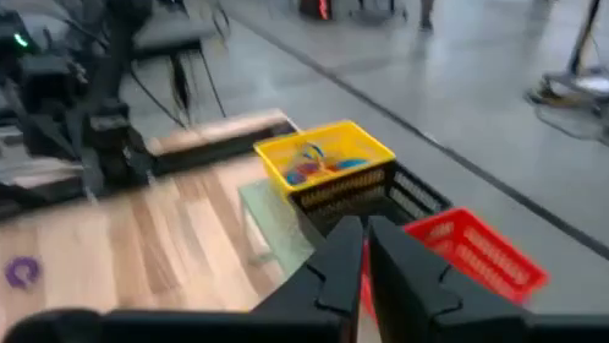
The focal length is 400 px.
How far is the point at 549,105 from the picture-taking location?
3.029 metres

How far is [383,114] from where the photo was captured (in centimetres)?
297.7

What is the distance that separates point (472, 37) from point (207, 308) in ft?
15.984

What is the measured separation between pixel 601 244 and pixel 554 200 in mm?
341

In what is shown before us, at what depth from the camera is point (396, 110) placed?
3.029 m

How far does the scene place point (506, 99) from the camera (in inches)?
124.42

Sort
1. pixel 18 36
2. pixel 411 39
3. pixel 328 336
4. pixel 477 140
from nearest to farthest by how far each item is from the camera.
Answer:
pixel 328 336 < pixel 18 36 < pixel 477 140 < pixel 411 39

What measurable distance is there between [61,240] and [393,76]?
333.7 cm

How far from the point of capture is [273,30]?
5028 mm

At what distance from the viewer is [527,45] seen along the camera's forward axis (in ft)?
13.973

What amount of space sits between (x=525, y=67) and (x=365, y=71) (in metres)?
1.577

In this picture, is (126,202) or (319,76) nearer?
(126,202)

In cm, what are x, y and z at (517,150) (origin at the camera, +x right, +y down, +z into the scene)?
(139.8, -14.0, 250.9)

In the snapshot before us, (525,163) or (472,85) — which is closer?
(525,163)

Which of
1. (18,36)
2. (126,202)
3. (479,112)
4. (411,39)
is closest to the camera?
(18,36)

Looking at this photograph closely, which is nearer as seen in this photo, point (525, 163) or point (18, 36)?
point (18, 36)

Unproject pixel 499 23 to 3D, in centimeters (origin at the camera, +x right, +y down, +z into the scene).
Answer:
(255.7, -193.0, 499.5)

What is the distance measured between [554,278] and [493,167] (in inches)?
34.34

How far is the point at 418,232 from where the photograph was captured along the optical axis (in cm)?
40.6

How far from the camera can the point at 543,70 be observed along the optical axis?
3.668 meters

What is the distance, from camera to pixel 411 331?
0.222 ft

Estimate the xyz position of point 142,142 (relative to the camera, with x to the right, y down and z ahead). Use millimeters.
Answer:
(-324, -58, 816)

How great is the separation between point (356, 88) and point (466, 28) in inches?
96.79
